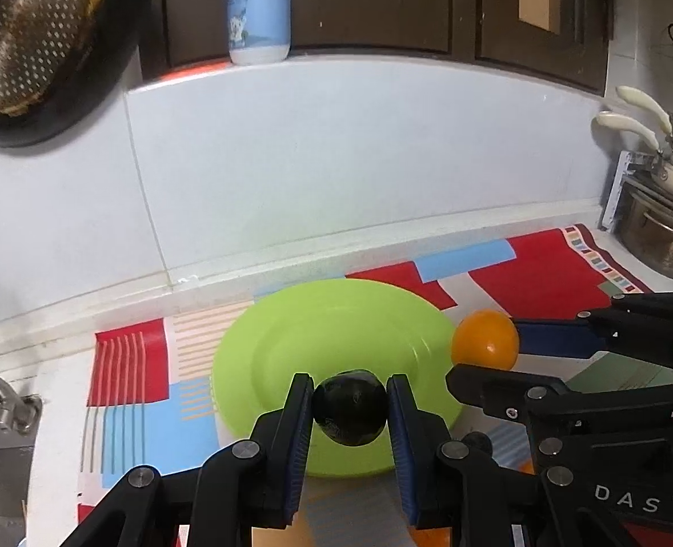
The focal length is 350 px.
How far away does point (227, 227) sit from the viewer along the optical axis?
337 mm

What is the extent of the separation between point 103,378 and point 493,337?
1.090ft

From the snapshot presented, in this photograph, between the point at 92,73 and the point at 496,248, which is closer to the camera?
the point at 92,73

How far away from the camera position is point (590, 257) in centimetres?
44.1

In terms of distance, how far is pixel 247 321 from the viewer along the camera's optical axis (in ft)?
1.075

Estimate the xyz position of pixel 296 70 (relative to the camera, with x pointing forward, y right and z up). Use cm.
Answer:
(27.7, -3.7, 18.3)

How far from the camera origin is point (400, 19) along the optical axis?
331 mm

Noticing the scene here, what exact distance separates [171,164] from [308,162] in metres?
0.131

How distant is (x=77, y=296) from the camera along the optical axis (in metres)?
0.308

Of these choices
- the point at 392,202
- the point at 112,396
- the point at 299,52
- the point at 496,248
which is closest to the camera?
the point at 112,396

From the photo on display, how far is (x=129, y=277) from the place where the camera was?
32.3cm

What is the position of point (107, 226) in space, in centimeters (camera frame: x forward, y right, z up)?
(28.8, -22.3, 4.8)

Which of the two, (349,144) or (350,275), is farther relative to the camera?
(350,275)

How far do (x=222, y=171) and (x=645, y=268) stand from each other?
64.3cm

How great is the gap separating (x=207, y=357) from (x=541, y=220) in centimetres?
49.1

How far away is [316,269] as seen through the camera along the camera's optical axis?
380 mm

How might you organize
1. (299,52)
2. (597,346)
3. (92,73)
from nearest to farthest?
(597,346)
(92,73)
(299,52)

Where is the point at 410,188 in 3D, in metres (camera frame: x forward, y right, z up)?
(0.385, 0.083, 0.098)

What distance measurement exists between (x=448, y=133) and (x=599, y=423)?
1.165 feet

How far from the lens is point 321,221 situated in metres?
0.371

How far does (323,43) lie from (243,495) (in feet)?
1.315

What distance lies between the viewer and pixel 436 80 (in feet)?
1.052

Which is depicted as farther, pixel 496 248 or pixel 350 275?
pixel 496 248
